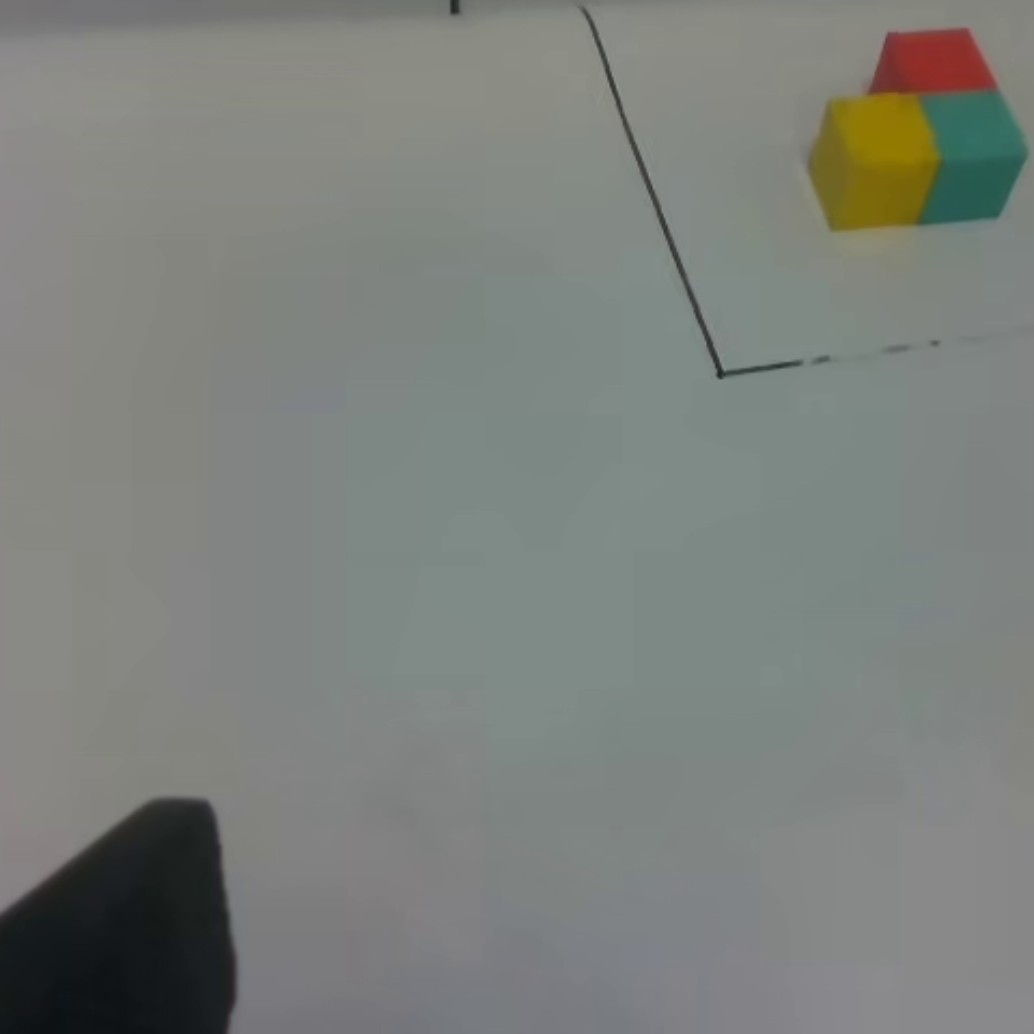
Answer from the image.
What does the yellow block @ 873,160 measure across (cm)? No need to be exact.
About 5cm
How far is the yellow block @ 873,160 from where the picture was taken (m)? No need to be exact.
About 0.52m
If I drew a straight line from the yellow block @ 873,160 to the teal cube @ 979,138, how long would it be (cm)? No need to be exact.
About 5cm
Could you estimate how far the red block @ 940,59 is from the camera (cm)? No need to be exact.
About 55cm
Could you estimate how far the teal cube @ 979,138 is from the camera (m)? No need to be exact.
About 0.53m
